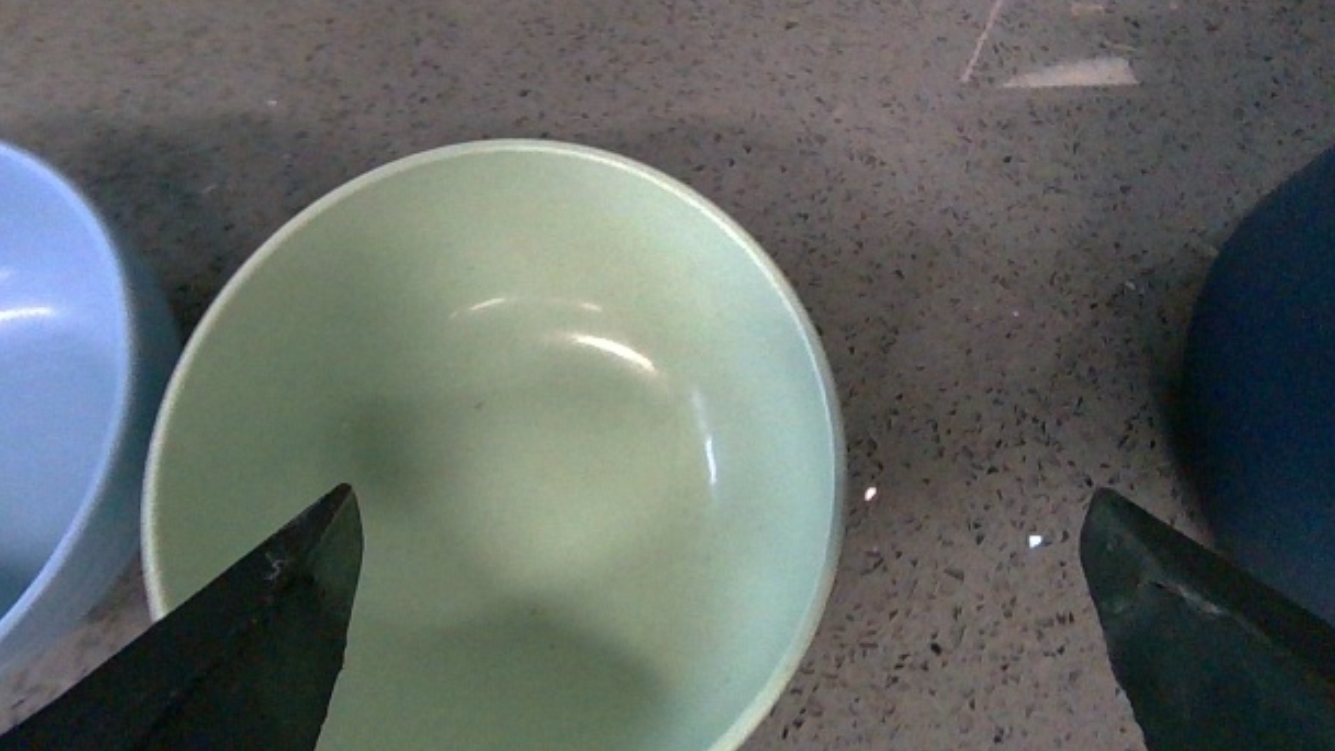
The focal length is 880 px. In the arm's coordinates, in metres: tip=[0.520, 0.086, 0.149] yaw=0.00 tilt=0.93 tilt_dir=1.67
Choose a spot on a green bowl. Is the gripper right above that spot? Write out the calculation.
Green bowl: pixel (561, 378)
Where the gripper would land: (725, 586)
Error right in the image: about -0.039 m
Error up in the image: about 0.049 m
Image right, in the arm's axes = (cos(yaw), sin(yaw)) = (cos(0.00), sin(0.00)) = (1.000, 0.000)
Image up, in the arm's axes = (-sin(yaw), cos(yaw)) = (0.000, 1.000)
Move = error right * image right + error up * image up = -0.039 * (1.000, 0.000) + 0.049 * (0.000, 1.000) = (-0.039, 0.049) m
Target = tip + move = (0.520, 0.086) + (-0.039, 0.049) = (0.481, 0.135) m
Length of the move = sqrt((-0.039)^2 + 0.049^2) = 0.063 m
Lined up (within 0.02 m)? 0.063 >= 0.02, so no
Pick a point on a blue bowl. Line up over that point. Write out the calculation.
Blue bowl: pixel (53, 341)
Where the gripper would land: (725, 586)
Error right in the image: about -0.178 m
Error up in the image: about 0.063 m
Image right, in the arm's axes = (cos(yaw), sin(yaw)) = (cos(0.00), sin(0.00)) = (1.000, 0.000)
Image up, in the arm's axes = (-sin(yaw), cos(yaw)) = (0.000, 1.000)
Move = error right * image right + error up * image up = -0.178 * (1.000, 0.000) + 0.063 * (0.000, 1.000) = (-0.178, 0.063) m
Target = tip + move = (0.520, 0.086) + (-0.178, 0.063) = (0.342, 0.149) m
Length of the move = sqrt((-0.178)^2 + 0.063^2) = 0.189 m
Already lined up (within 0.02 m)? 0.189 >= 0.02, so no
